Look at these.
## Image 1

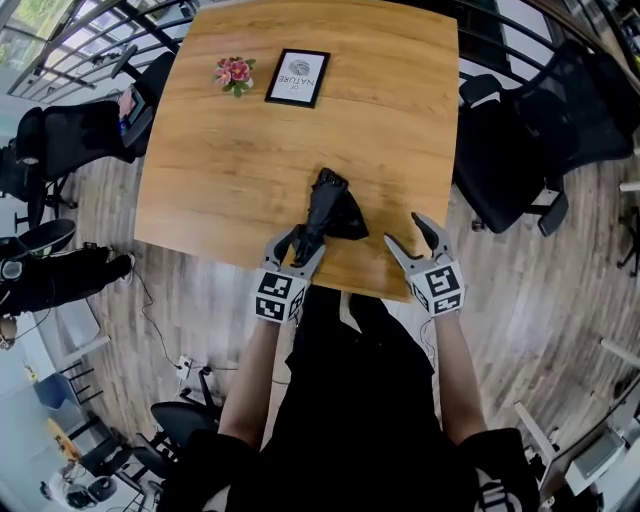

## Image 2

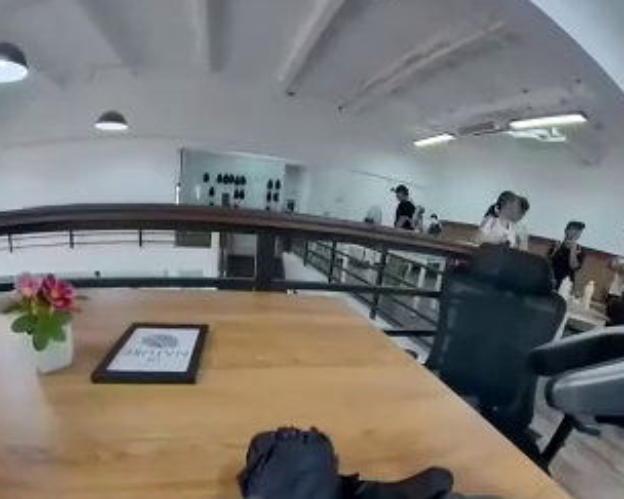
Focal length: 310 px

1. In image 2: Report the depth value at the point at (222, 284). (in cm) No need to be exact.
Approximately 101 cm.
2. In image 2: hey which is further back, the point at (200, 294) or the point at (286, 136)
The point at (286, 136).
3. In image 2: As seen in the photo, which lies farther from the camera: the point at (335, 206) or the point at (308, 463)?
The point at (335, 206).
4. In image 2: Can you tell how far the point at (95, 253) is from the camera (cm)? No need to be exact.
Approximately 492 cm.
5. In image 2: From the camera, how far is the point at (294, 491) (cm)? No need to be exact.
Approximately 17 cm.
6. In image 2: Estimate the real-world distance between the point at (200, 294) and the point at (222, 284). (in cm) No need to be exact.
Approximately 17 cm.
